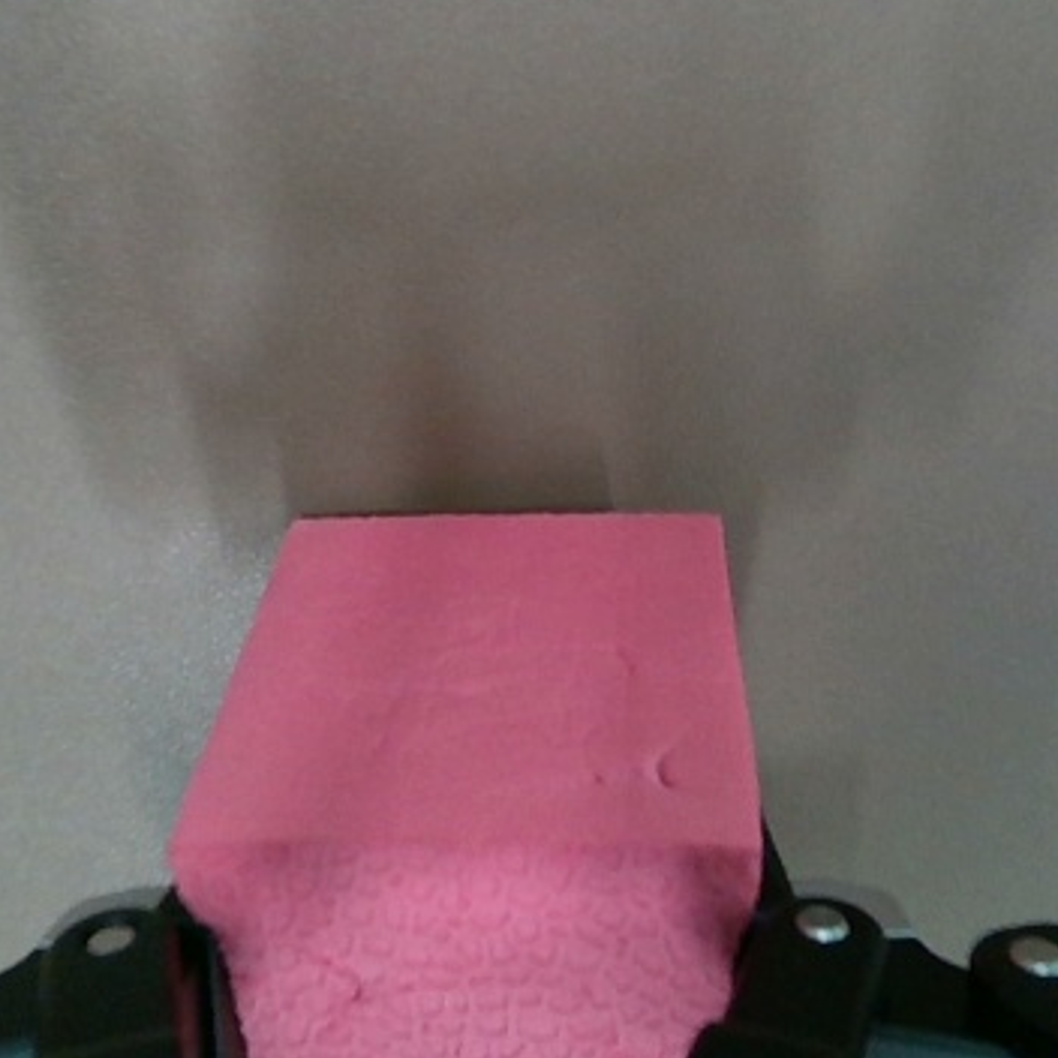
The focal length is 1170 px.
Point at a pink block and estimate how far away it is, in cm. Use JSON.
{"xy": [470, 831], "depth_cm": 10.7}
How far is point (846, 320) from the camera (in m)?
0.164
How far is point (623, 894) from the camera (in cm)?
10.7
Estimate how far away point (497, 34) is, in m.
0.145
